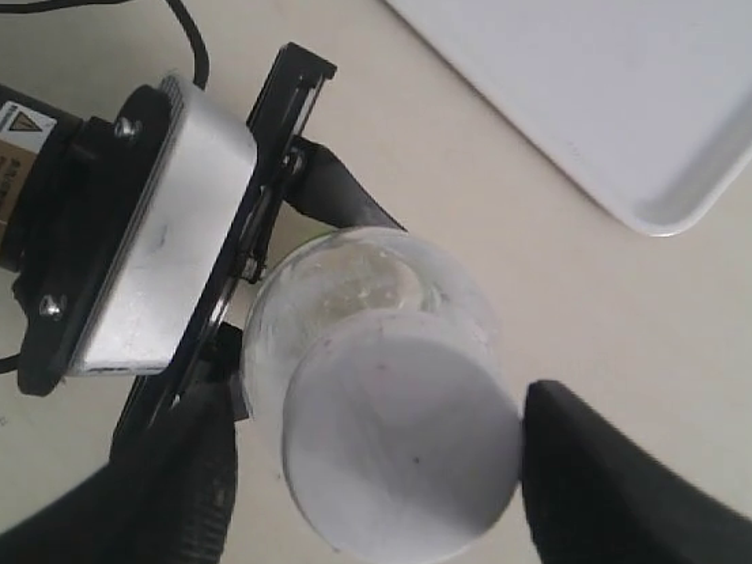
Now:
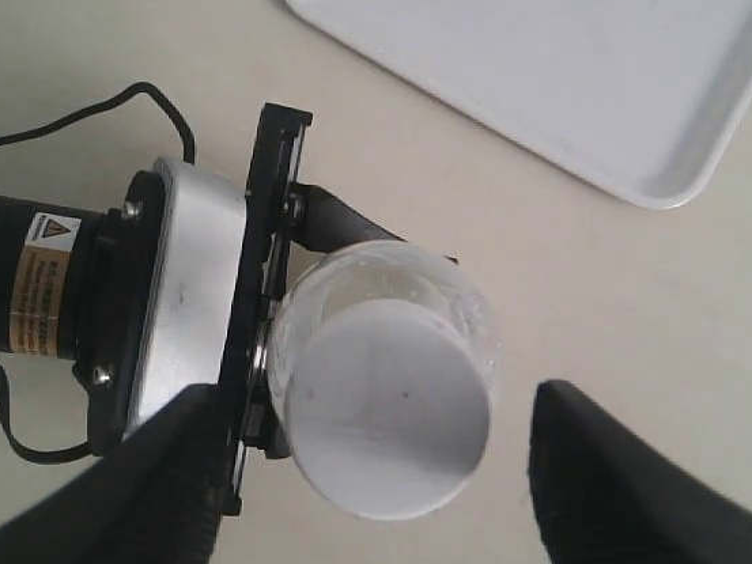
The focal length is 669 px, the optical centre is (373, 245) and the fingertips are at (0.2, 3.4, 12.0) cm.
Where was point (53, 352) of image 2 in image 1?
out of view
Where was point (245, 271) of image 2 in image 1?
[235, 225]
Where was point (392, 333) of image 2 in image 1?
[414, 360]
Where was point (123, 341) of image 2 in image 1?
[84, 273]
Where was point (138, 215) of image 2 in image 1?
[133, 135]
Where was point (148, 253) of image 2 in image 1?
[136, 181]
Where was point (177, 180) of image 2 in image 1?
[188, 107]
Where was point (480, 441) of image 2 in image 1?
[505, 495]
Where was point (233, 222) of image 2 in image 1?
[239, 169]
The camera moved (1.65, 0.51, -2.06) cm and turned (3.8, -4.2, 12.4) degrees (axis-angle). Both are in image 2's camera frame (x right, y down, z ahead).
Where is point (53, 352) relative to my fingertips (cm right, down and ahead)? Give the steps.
In image 1: out of view, so can't triangulate
Depth ≈ 25.7 cm
Right of the camera ≈ -12.1 cm
Down from the camera ≈ 4.1 cm
Offset = (right, down, depth) - fingertips = (-12.1, 4.1, 25.7) - (0.2, 3.4, 12.0) = (-12.3, 0.7, 13.7) cm
Between the fingers? no
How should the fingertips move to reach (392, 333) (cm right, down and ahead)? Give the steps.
In image 1: (414, 360)
Lens distortion: small
With the camera's turn undone = (414, 360) rotated by (-3.8, 4.2, -12.4) degrees = (493, 390)
Disparity in x = 493 - 392 = 101 px
Pixels from centre = 493 - 373 = 120 px
Depth = (focal length · move right - pixels from centre · move ahead) / disparity = (669 · 1.65 - 120 · (-2.06)) / 101 = (1103.85 - (-247.2)) / 101 = 1351.05 / 101 = 13.4 cm
Right of the camera = (x - centre x) · depth / focal length = (392 - 373) · 13.4 / 669 = 0.4 cm
Down from the camera = (y - centre y) · depth / focal length = (333 - 245) · 13.4 / 669 = 1.8 cm
Offset = (right, down, depth) - fingertips = (0.4, 1.8, 13.4) - (0.2, 3.4, 12.0) = (0.2, -1.6, 1.4) cm
Between the fingers? no
